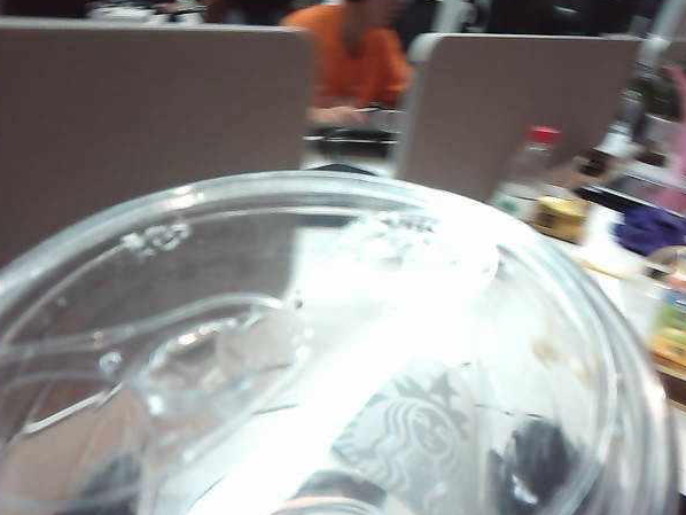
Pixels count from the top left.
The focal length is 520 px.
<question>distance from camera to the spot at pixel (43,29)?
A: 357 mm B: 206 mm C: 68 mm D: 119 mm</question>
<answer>A</answer>
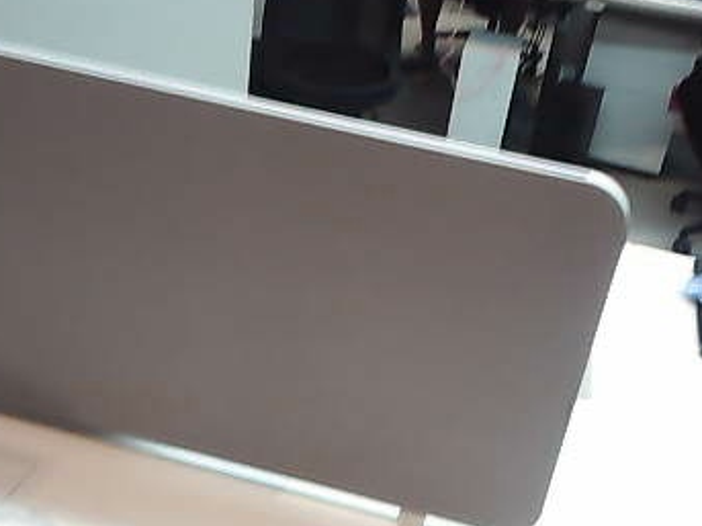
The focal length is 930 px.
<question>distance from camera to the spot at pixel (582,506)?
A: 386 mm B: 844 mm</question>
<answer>B</answer>
